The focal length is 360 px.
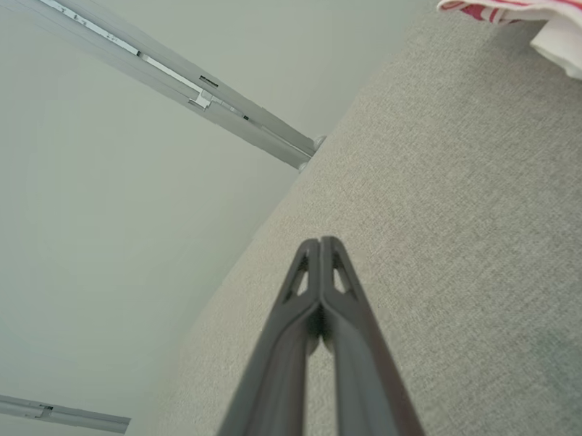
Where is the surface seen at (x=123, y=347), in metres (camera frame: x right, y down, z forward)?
(-0.404, 0.313, 0.868)

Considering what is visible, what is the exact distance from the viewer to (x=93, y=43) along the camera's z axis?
0.572m

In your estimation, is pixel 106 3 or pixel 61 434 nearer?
pixel 106 3

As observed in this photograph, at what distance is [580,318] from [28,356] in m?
1.046

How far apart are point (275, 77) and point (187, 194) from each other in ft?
0.935

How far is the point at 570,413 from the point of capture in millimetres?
115

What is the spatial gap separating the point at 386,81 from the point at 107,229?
2.072 feet

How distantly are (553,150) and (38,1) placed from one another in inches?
27.32

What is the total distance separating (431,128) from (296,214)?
0.160 m

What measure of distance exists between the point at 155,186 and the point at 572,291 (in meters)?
0.695

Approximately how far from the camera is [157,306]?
0.834 metres

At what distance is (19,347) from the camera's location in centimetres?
81.7

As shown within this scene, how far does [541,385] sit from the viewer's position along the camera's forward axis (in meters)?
0.125

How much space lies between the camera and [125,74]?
612mm

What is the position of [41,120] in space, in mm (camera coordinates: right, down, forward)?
(-433, -170, 627)

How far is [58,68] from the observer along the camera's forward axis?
594 mm

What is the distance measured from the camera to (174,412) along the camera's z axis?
40.8cm

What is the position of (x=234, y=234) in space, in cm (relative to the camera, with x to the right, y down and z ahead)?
(-12.4, 3.7, 78.3)

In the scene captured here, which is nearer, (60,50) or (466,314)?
(466,314)

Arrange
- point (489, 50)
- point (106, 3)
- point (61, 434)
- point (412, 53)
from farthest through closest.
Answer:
point (61, 434), point (106, 3), point (412, 53), point (489, 50)

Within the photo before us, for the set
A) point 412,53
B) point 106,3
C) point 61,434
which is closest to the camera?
point 412,53

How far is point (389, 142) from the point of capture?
0.891 feet

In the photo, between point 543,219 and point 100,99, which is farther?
point 100,99
